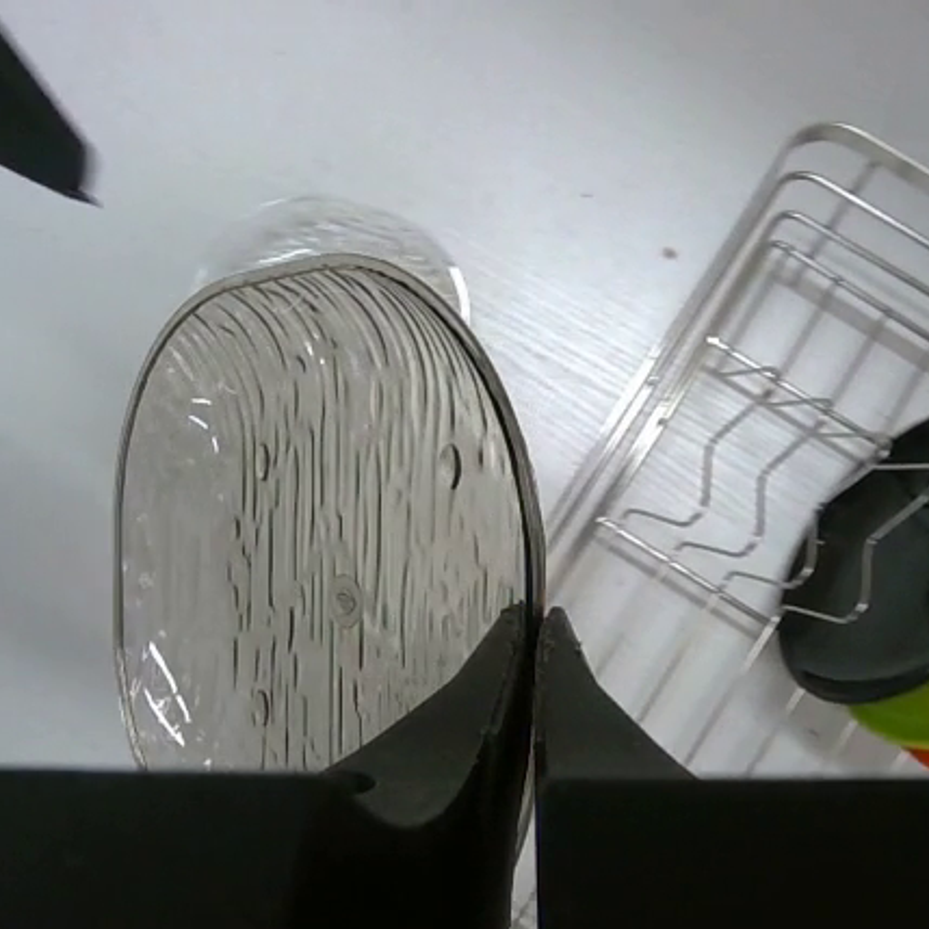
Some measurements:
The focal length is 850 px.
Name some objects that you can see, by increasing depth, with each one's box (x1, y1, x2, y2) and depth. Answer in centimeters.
clear glass: [115, 266, 526, 769], 19.4 cm
clear glass: [197, 197, 470, 323], 45.9 cm

